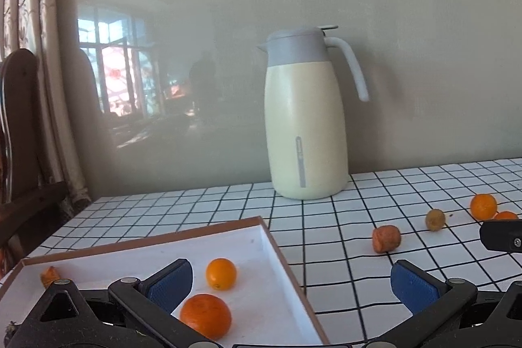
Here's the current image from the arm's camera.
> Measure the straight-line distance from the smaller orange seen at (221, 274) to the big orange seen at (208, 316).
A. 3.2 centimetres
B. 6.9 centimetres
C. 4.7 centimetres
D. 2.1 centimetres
B
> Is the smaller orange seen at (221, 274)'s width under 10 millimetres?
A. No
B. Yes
A
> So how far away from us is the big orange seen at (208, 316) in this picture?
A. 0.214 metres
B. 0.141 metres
A
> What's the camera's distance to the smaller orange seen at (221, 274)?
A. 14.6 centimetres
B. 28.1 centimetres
B
